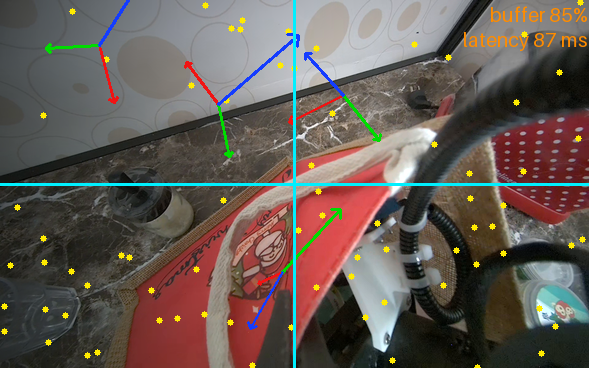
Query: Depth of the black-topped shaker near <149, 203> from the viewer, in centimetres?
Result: Roughly 24.3 cm.
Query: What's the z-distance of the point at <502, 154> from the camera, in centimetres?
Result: Roughly 35.4 cm.
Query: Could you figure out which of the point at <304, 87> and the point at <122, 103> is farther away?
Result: The point at <304, 87>.
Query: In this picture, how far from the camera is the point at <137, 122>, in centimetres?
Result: Roughly 40.5 cm.
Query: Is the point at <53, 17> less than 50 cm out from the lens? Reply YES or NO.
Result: YES.
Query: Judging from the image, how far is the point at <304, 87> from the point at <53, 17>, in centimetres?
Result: Roughly 42.2 cm.
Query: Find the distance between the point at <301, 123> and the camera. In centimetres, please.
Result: Roughly 45.2 cm.
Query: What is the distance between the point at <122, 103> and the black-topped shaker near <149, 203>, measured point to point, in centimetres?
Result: Roughly 24.1 cm.
